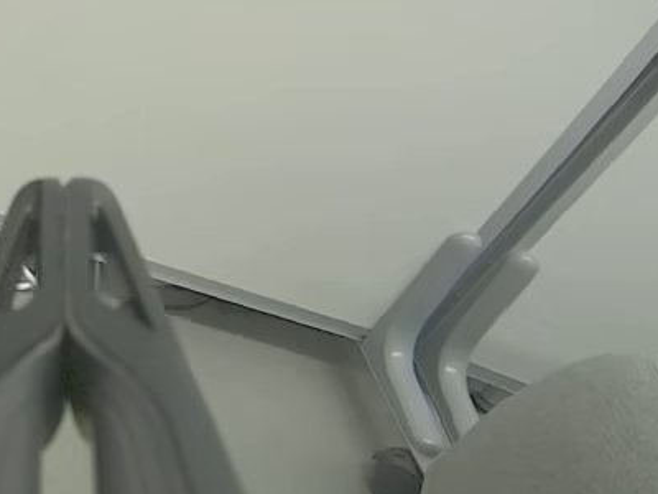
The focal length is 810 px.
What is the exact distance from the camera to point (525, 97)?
0.852m

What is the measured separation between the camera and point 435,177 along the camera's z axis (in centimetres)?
88.6

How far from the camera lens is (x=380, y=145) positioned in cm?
84.3

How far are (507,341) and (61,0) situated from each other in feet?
2.254

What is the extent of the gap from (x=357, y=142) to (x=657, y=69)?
292 millimetres

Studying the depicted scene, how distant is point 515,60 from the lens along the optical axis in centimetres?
82.0

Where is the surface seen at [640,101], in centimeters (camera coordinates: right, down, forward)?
(29.8, -14.7, 89.3)

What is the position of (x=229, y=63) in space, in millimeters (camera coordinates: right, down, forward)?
(-86, -168, 737)

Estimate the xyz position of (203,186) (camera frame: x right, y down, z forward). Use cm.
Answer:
(-12.2, -6.0, 81.7)

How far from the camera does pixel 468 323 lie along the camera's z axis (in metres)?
1.029

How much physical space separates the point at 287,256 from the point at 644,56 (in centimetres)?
39.2

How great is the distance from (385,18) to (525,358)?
518mm

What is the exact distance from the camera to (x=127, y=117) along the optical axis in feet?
2.437

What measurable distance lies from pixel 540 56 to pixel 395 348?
14.57 inches

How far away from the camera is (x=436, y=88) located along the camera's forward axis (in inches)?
32.13

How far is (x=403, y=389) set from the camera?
3.206ft

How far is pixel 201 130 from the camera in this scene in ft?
2.537
